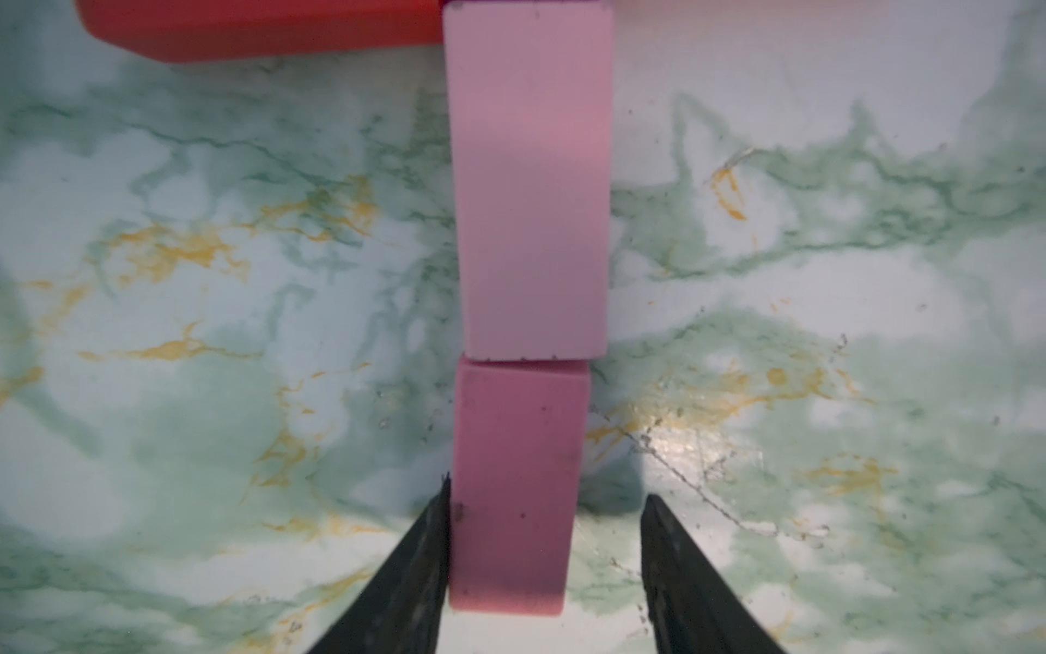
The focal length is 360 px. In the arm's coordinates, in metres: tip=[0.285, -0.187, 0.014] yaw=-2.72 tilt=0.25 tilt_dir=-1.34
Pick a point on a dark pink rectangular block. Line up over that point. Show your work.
Dark pink rectangular block: at (518, 486)
Where the gripper would land: (540, 514)
Error right in the picture ~ -0.005 m
Error up in the picture ~ 0.018 m
Picture right, in the arm's axes = (cos(yaw), sin(yaw)) = (cos(-2.72), sin(-2.72)) = (-0.912, -0.409)
Picture up, in the arm's axes = (-sin(yaw), cos(yaw)) = (0.409, -0.912)
Move = error right * picture right + error up * picture up = -0.005 * (-0.912, -0.409) + 0.018 * (0.409, -0.912) = (0.012, -0.014) m
Target = tip + move = (0.285, -0.187) + (0.012, -0.014) = (0.297, -0.201) m
Length of the move = sqrt(0.012**2 + (-0.014)**2) = 0.018 m
Lined up already (within 0.02 m)? 0.018 < 0.02, so yes
